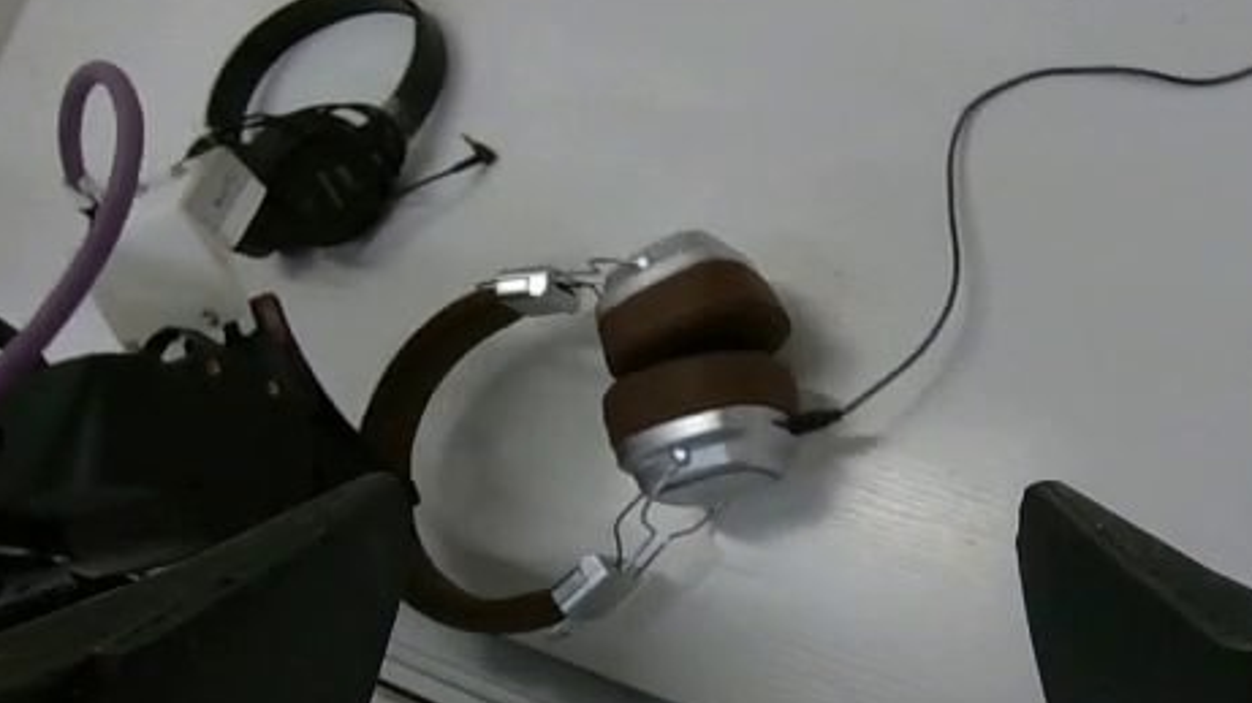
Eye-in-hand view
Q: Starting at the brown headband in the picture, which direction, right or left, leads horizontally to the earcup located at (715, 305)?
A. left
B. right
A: B.
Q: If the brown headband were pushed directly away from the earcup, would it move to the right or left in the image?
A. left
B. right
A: A.
